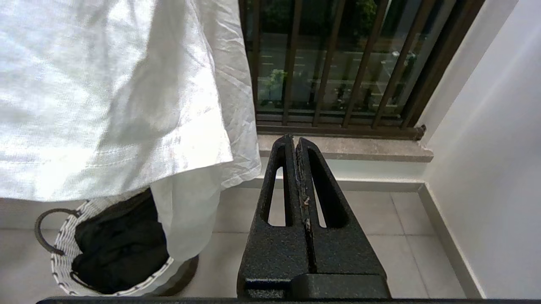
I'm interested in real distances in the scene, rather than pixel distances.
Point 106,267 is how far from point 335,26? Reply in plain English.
Going straight from point 335,26 to point 106,267 covers 101.7 centimeters.
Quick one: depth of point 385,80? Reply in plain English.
The depth of point 385,80 is 108.3 centimeters.
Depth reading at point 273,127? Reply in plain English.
In this image, the depth of point 273,127 is roughly 114.6 centimeters.
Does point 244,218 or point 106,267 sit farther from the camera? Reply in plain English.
In terms of distance to the camera, between point 244,218 and point 106,267 the larger belongs to point 244,218.
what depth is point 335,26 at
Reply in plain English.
The camera is separated from point 335,26 by 91.2 centimeters.
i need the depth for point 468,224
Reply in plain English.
Point 468,224 sits 102.2 centimeters from the camera.
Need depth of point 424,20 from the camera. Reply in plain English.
From the viewpoint of this photo, point 424,20 is 90.8 centimeters away.
